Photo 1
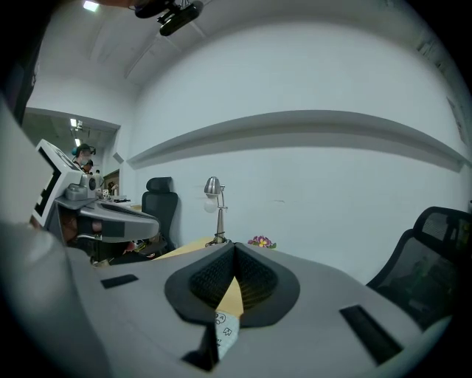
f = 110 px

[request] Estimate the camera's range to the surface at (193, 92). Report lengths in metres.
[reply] 0.799 meters
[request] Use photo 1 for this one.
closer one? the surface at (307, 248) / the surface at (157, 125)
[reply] the surface at (307, 248)
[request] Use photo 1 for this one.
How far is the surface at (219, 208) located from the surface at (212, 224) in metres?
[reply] 0.417 meters
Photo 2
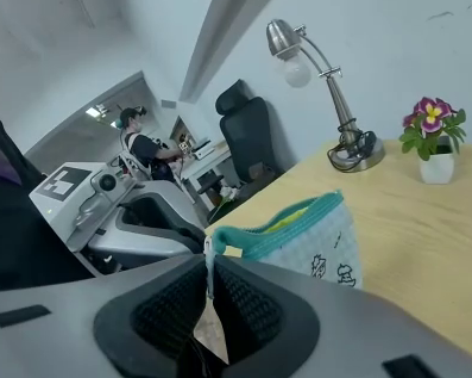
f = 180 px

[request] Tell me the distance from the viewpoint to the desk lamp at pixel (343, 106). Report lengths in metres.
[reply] 0.407 meters
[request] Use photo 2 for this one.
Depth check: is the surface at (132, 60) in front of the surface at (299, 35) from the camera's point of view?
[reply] no
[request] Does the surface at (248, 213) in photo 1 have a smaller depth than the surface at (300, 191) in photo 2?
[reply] no
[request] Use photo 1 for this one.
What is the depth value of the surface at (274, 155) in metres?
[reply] 0.692 meters
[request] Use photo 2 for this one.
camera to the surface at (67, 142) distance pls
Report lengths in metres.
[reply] 2.583 meters
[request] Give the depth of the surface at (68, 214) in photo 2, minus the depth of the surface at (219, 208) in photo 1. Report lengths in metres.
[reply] -0.426 meters
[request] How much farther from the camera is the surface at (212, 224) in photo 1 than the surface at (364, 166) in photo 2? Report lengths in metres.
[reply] 0.485 meters
